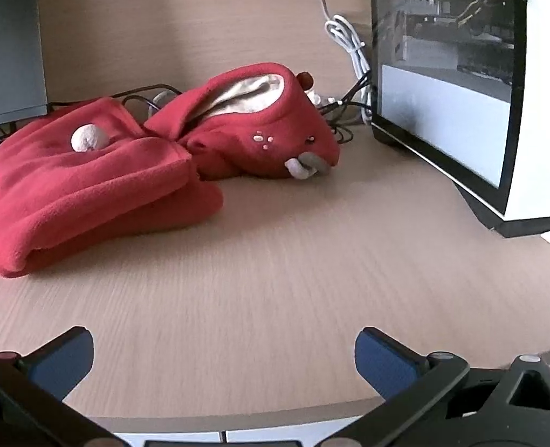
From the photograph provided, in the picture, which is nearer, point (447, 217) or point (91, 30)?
point (447, 217)

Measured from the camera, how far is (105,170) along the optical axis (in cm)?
31.7

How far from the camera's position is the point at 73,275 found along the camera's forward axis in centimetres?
29.5

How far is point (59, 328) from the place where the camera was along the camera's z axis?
23.7 cm

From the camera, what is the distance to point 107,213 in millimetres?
286

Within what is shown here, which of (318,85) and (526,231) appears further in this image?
(318,85)

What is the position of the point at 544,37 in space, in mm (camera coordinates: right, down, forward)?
(227, -151, 250)

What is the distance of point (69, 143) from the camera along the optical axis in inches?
18.09

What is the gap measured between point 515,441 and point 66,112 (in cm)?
61.9

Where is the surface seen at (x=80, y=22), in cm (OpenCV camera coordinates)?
(-31.6, -34.2, 55.8)

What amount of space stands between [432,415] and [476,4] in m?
0.39

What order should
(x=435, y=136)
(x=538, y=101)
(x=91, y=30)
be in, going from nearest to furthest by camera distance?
(x=538, y=101), (x=435, y=136), (x=91, y=30)

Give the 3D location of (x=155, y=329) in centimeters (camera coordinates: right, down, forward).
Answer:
(-7.5, 6.8, 24.3)

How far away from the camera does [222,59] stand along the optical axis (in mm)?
629

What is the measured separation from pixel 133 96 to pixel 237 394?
51.1cm

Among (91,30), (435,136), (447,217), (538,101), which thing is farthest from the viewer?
(91,30)

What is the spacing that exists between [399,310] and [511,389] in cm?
19.4

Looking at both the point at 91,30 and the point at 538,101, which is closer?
the point at 538,101

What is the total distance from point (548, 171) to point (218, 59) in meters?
0.52

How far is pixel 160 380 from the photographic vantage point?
0.20 m

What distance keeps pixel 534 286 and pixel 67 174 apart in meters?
0.40

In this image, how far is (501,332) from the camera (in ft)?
0.76

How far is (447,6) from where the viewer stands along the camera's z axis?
1.220ft
